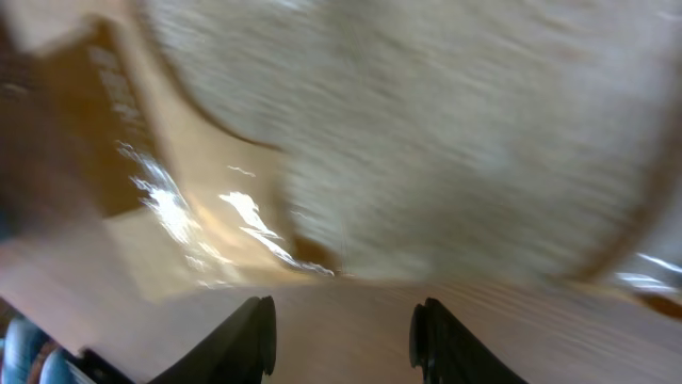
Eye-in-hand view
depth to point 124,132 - 5 inches.
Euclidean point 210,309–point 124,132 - 5 inches.
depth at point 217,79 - 4 inches.
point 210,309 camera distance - 8 inches.
